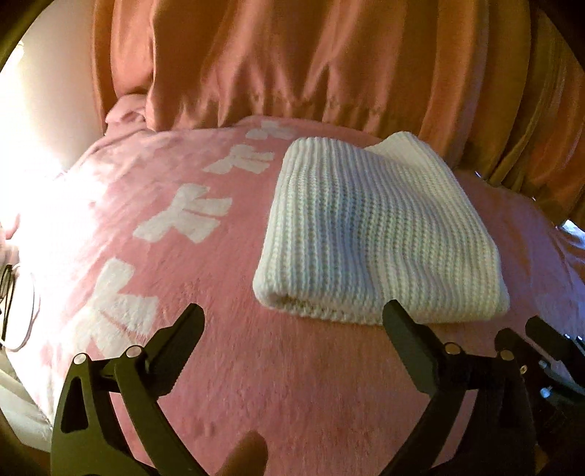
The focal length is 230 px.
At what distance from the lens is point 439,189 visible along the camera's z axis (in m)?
0.184

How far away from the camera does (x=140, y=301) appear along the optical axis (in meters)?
0.164

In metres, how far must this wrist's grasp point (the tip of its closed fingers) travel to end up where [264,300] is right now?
0.022

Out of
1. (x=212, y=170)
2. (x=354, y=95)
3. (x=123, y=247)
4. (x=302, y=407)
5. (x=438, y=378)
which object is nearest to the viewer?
(x=438, y=378)

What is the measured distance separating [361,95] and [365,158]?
0.925 ft

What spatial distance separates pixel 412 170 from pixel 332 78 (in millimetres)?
294

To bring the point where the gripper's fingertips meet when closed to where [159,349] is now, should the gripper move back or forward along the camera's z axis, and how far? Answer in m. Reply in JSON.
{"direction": "back", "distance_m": 0.063}

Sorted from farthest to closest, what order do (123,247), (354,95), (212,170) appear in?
(354,95), (212,170), (123,247)

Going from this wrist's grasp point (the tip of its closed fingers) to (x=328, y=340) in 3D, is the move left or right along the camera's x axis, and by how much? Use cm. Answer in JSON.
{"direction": "right", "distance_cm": 2.8}

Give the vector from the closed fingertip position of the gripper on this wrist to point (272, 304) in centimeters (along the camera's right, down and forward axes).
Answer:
(-1.3, 0.8, 1.4)

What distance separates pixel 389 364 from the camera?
0.480ft

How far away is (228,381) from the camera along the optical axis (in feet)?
0.428

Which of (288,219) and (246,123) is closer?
(288,219)

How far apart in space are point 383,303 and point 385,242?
4.4 cm

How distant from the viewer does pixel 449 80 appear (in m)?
0.283

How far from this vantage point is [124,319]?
150 mm

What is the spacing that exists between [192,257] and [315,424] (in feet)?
0.585

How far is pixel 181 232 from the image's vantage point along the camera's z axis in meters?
0.222

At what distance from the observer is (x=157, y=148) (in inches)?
14.08

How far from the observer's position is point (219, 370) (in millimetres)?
136

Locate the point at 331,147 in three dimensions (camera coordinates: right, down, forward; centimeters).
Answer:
(4.1, -9.4, 21.7)

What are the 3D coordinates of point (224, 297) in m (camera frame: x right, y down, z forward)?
(-0.056, 0.048, 0.176)

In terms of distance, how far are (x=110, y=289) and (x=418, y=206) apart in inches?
11.75

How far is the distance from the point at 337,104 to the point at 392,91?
12.3cm

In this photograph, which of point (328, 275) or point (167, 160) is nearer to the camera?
point (328, 275)

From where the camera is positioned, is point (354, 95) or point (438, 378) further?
point (354, 95)

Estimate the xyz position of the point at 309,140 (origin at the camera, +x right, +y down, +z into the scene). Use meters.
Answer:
(0.019, -0.111, 0.234)
